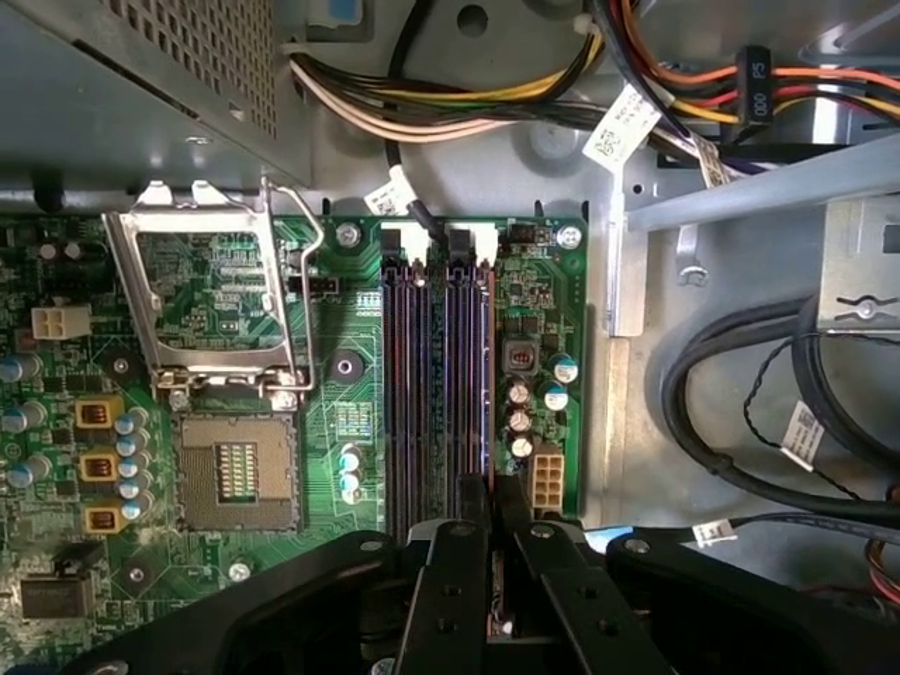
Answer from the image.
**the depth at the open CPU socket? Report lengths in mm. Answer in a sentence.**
I'd say 189 mm.

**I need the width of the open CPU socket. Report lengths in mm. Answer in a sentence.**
I'd put it at 39 mm.

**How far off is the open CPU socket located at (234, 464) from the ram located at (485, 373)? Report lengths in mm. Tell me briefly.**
Around 92 mm, point to point.

